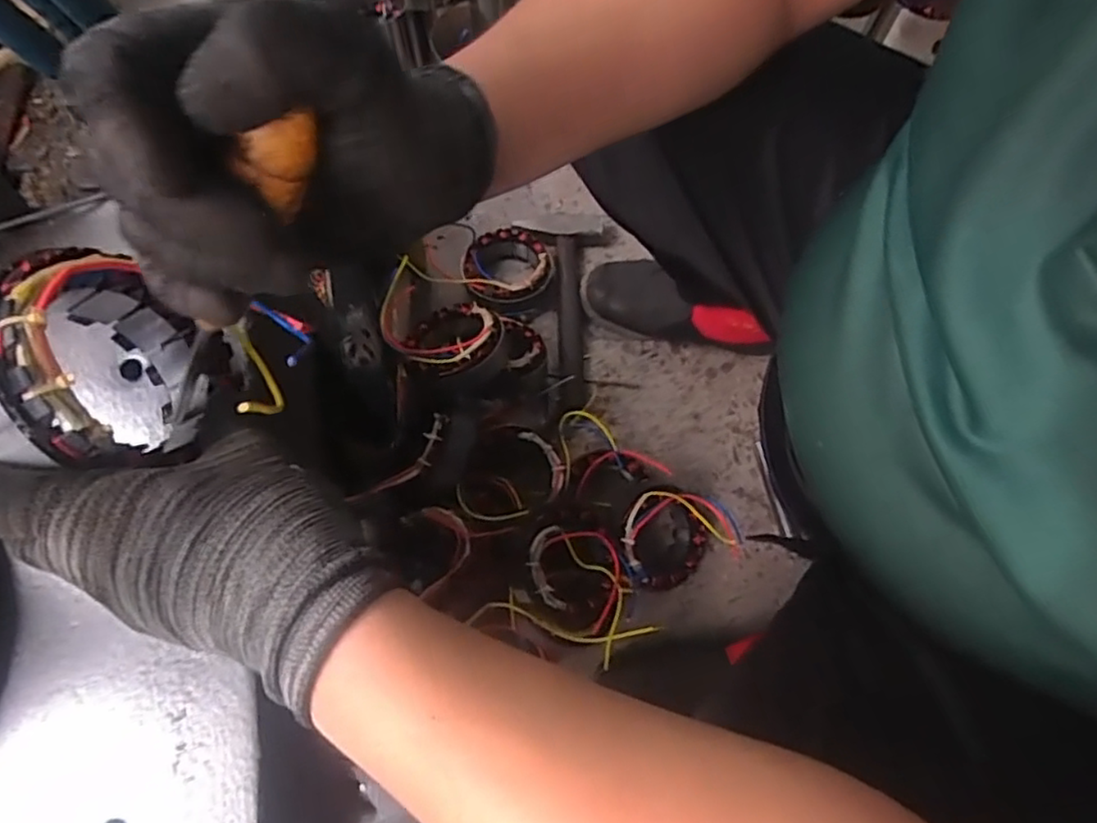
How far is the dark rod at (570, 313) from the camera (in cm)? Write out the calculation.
Opposite edges: (571, 235), (572, 410)
True size ≈ 23.0 cm
Size in pixels = √((572 − 571)² + (410 − 235)²) = 175 px
Focal length ≈ 660 px
Depth = focal length × true size / size in pixels = 660 × 23.0 / 175 = 86.7 cm
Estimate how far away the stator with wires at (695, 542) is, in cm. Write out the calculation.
Opposite edges: (627, 570), (725, 510)
True size ≈ 12.8 cm
Size in pixels = √((725 − 627)² + (570 − 510)²) = 115 px
Depth = focal length × true size / size in pixels = 660 × 12.8 / 115 = 73.5 cm
